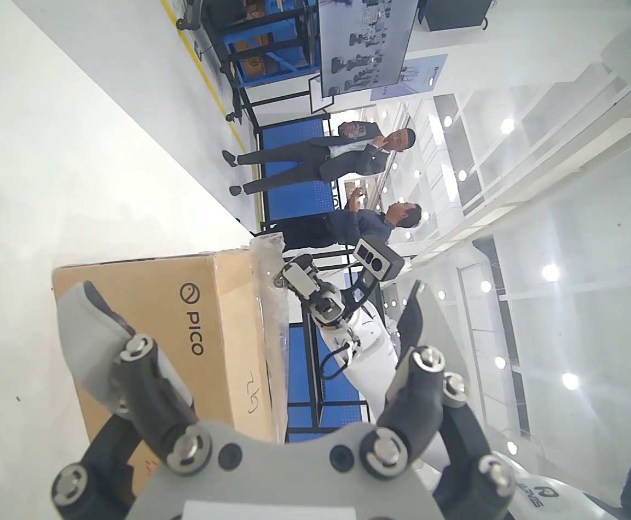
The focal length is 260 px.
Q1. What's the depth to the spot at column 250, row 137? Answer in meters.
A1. 3.640 m, roughly.

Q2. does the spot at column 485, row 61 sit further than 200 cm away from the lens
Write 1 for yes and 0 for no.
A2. 1

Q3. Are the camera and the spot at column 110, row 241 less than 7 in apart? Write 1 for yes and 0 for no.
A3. 0

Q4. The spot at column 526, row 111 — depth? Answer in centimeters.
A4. It's about 419.5 cm away.

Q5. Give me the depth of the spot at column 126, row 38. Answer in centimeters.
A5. It's 125.3 cm away.

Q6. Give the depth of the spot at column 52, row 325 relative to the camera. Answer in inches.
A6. I'd say 8.1 in.

